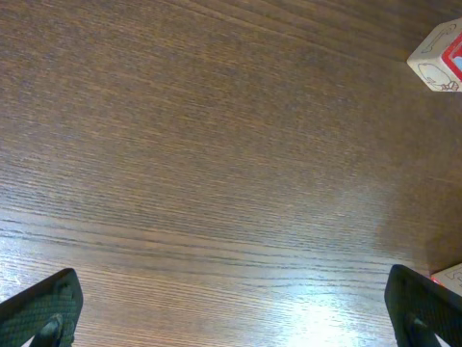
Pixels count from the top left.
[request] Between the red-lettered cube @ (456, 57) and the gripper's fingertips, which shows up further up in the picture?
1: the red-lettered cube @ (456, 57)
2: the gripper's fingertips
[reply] 1
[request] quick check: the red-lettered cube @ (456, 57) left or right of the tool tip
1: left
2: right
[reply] 2
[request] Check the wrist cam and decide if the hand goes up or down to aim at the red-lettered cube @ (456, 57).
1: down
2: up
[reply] 2
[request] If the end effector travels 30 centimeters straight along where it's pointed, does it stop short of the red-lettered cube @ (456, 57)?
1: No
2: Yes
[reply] 1
